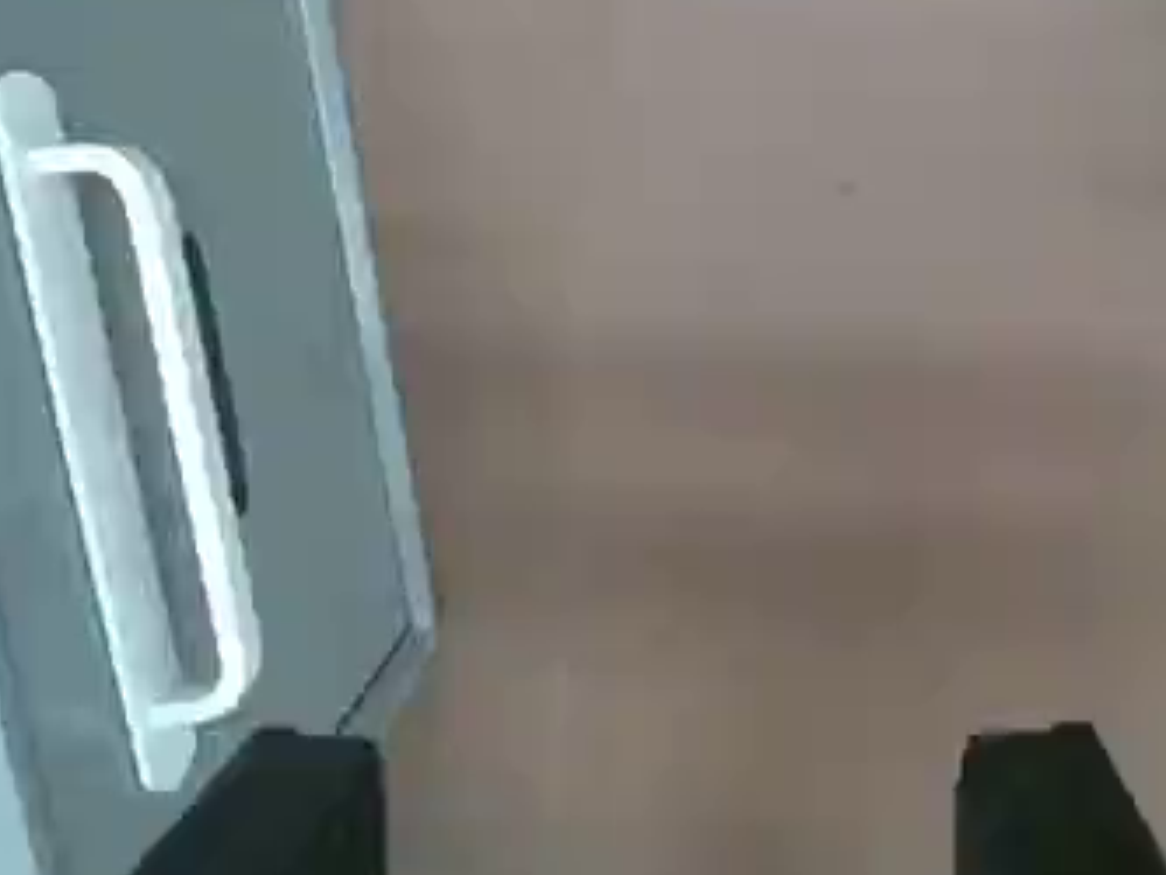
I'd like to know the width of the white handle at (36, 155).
Looks like 39 mm.
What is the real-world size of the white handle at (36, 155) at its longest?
Approximately 163 mm.
